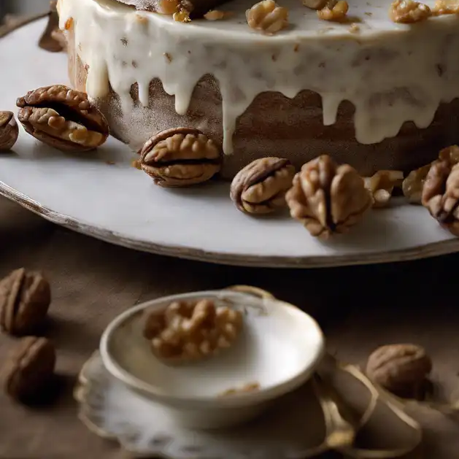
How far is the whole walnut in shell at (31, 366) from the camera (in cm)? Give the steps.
Endpoints: (27, 337), (27, 404)
Real size ≈ 2.7 cm
Size in the image = 404 − 337 = 67 px
Focal length ≈ 2340 px
Depth = focal length × real size ÷ size in the image = 2340 × 2.7 ÷ 67 = 94.3 cm
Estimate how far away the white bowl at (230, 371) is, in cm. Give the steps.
Endpoints: (101, 361), (325, 343)
Real size ≈ 9.0 cm
Size in the image = √((325 − 101)² + (361 − 343)²) = 225 px
Depth = focal length × real size ÷ size in the image = 2340 × 9.0 ÷ 225 = 93.6 cm
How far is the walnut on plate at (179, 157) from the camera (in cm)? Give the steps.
Endpoints: (138, 157), (222, 157)
Real size ≈ 3.8 cm
Size in the image = 222 − 138 = 84 px
Depth = focal length × real size ÷ size in the image = 2340 × 3.8 ÷ 84 = 105.9 cm
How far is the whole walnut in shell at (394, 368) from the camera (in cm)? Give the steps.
Endpoints: (365, 371), (431, 371)
Real size ≈ 2.7 cm
Size in the image = 431 − 365 = 66 px
Depth = focal length × real size ÷ size in the image = 2340 × 2.7 ÷ 66 = 95.7 cm
